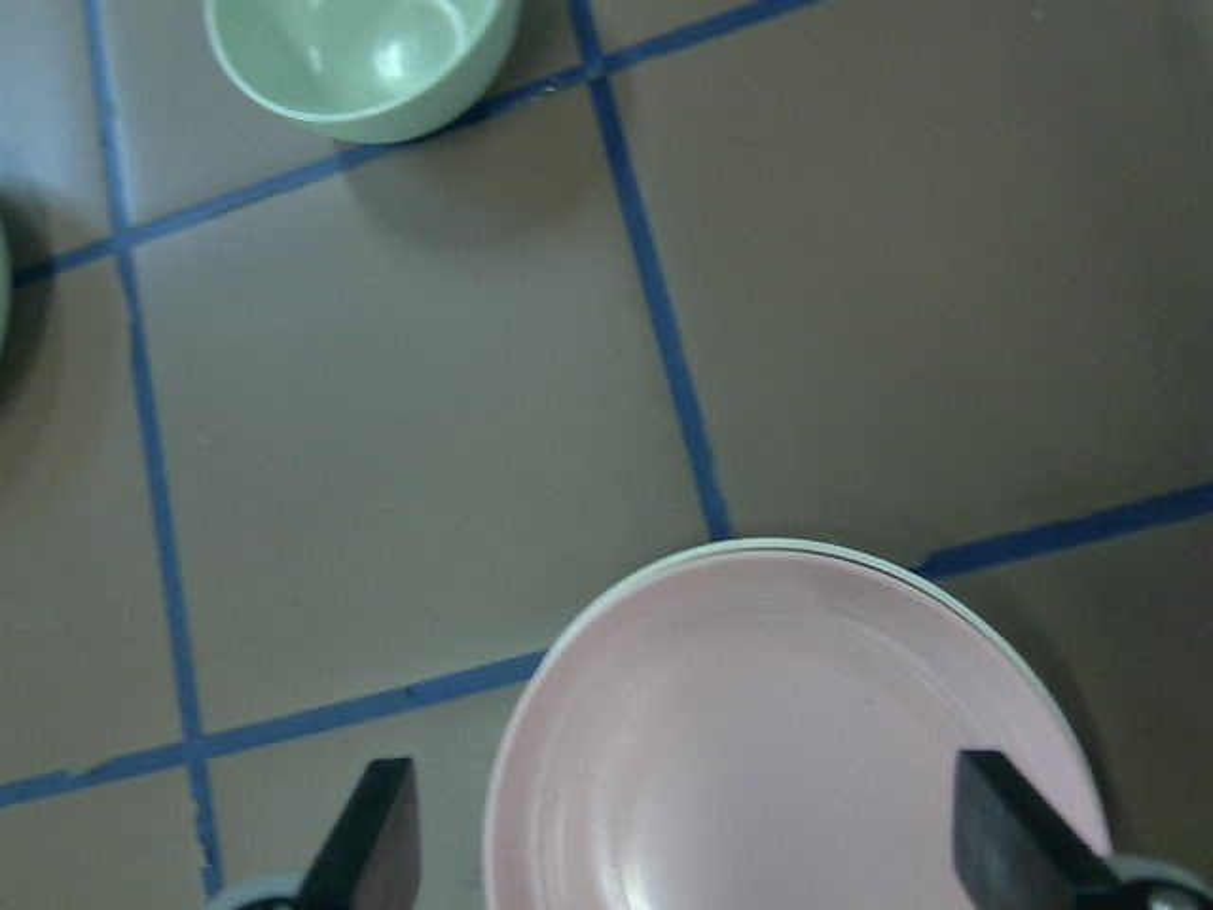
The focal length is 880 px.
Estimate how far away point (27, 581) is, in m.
0.41
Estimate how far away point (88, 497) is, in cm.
40.8
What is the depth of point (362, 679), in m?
0.36
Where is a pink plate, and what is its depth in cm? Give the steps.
Location: (740, 734)
Endpoints: (510, 725), (1066, 725)
Span in pixels = 1066 - 510 = 556 px
Physical span ~ 18.6 cm
Depth = focal length * physical span / span in pixels = 880 * 18.6 / 556 = 29.4 cm
